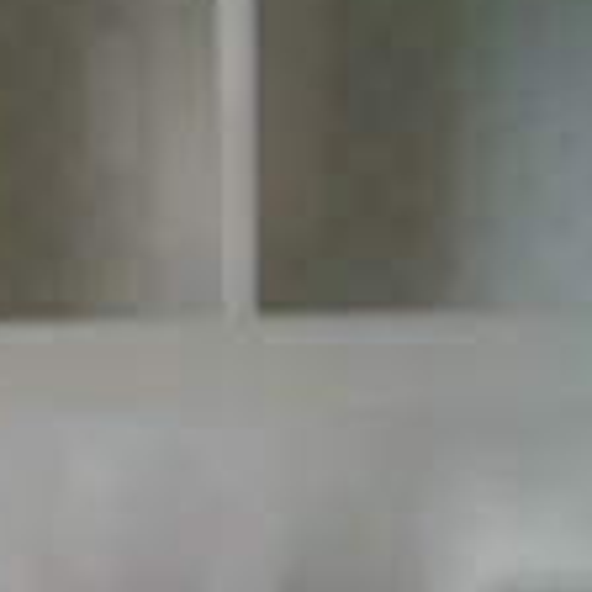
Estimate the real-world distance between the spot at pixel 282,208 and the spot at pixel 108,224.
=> 1.1 in
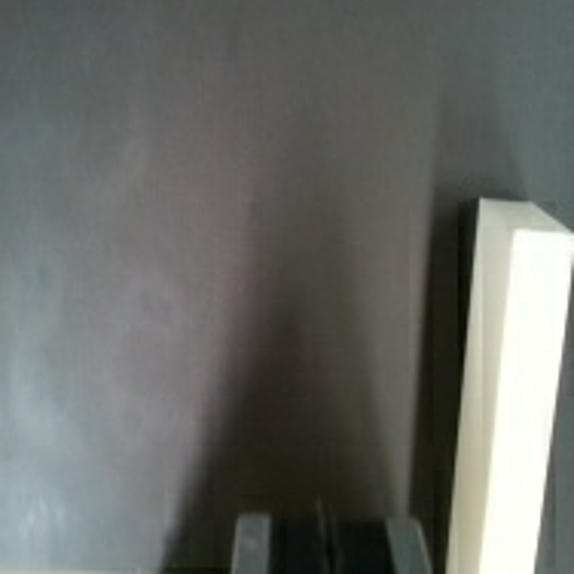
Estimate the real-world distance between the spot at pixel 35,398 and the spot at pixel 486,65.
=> 7.4 in
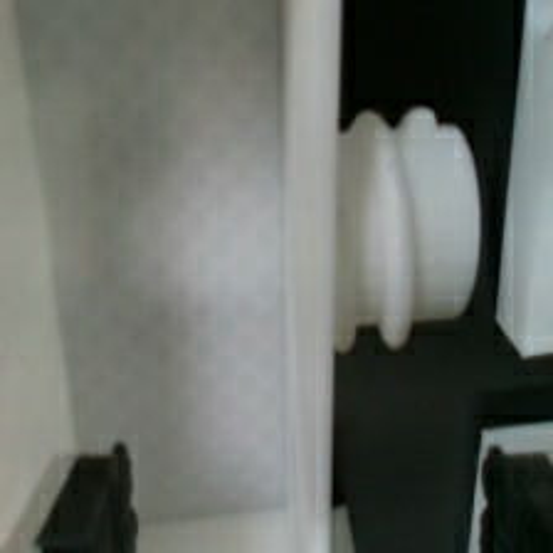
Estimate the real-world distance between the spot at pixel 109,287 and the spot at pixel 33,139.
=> 1.0 in
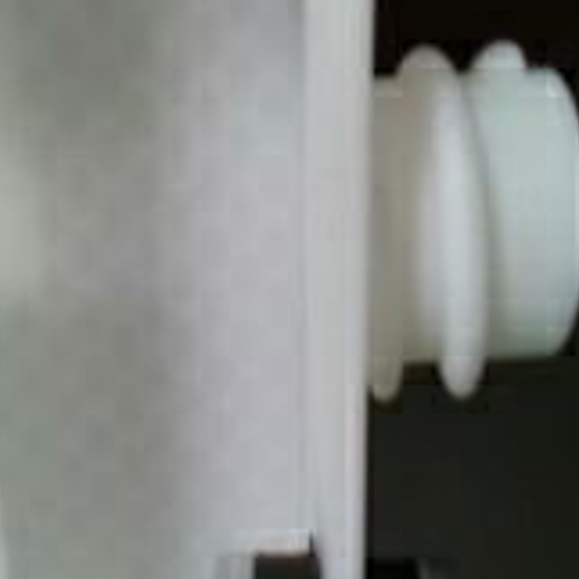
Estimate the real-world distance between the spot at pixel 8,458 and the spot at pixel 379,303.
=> 3.1 in
